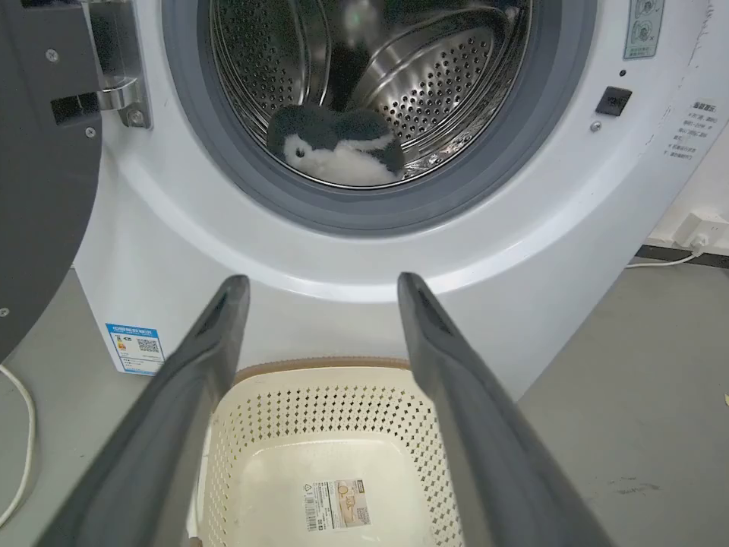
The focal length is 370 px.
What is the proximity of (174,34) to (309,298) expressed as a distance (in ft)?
0.939

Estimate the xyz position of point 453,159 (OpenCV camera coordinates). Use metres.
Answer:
(0.096, -0.127, 0.414)

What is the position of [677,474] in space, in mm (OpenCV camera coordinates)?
(496, 319, 611)

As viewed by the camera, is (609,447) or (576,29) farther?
(609,447)

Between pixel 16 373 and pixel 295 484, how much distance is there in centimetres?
47.1

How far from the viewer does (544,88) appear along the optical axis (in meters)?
0.314

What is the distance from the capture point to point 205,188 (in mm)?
362

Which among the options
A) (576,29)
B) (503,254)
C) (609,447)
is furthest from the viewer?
(609,447)

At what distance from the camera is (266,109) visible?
1.572 ft

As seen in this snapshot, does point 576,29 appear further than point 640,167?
No

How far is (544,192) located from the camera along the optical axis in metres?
0.376

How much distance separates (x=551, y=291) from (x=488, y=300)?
69 mm

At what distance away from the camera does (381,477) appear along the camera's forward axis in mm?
514

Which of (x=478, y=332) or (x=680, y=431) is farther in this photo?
(x=680, y=431)

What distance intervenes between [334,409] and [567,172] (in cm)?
40.2

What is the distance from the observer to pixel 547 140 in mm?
346

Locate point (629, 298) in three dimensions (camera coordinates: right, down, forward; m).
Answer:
(0.632, 0.059, 0.931)

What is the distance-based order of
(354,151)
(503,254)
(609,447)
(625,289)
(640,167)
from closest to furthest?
(640,167), (503,254), (354,151), (609,447), (625,289)

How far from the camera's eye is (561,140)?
345 mm

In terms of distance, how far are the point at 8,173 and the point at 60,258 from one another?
8.4 centimetres

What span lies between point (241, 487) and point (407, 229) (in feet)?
1.280

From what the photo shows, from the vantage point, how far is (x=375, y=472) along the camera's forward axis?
0.517 m

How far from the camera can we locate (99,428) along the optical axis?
49.1 centimetres
